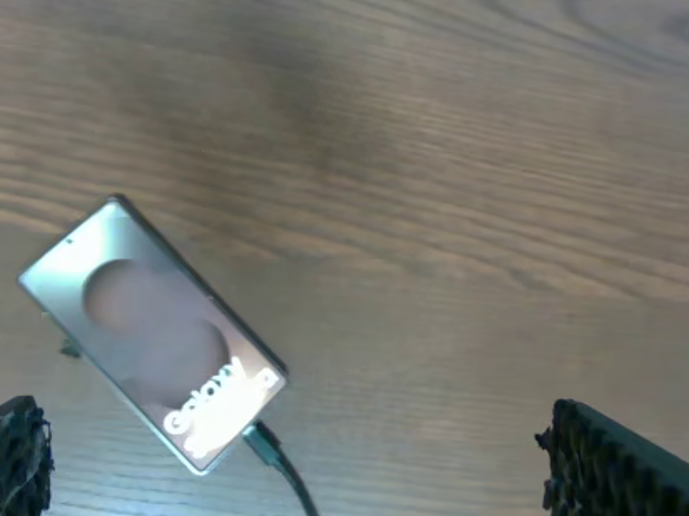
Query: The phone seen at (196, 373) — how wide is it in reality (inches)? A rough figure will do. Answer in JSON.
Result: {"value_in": 3}
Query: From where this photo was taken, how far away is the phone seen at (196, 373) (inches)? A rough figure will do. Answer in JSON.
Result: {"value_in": 13}
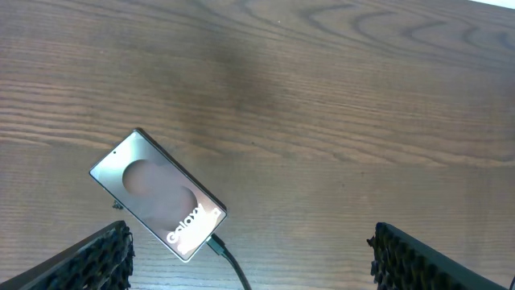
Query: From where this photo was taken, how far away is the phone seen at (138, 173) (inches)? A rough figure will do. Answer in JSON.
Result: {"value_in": 13}
